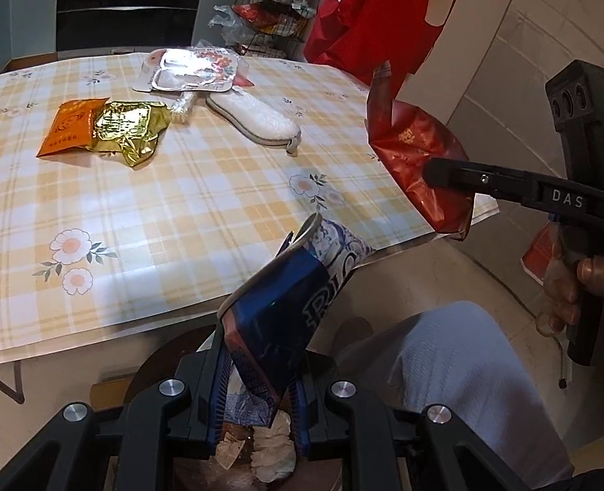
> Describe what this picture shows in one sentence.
A black gripper holds a crumpled blue container above a bin beside a table with a checked floral cloth, while a second hand-held gripper on the right holds a red wrapper.
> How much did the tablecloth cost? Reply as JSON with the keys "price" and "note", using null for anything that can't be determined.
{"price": null, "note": "The photo doesn't show what the tablecloth cost."}
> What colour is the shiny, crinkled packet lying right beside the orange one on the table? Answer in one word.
Gold
> Which object lies further away from the lens, the point at (70,95) or the red wrapper at pixel (414,155)?
The point at (70,95).
